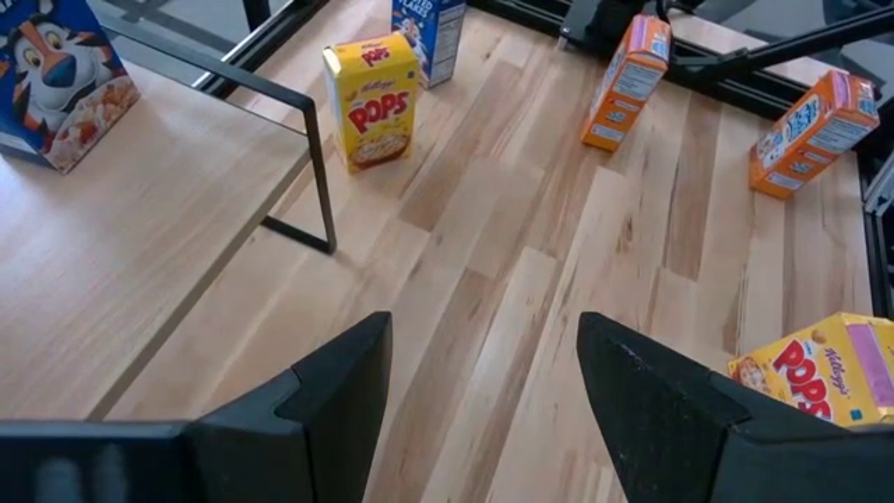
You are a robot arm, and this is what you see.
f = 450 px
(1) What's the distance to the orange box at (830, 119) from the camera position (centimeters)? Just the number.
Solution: 44
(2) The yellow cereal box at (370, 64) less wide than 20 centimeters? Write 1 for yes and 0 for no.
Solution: 1
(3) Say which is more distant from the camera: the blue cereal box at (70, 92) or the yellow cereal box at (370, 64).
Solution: yellow cereal box
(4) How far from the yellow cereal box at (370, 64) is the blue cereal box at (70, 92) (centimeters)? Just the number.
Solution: 20
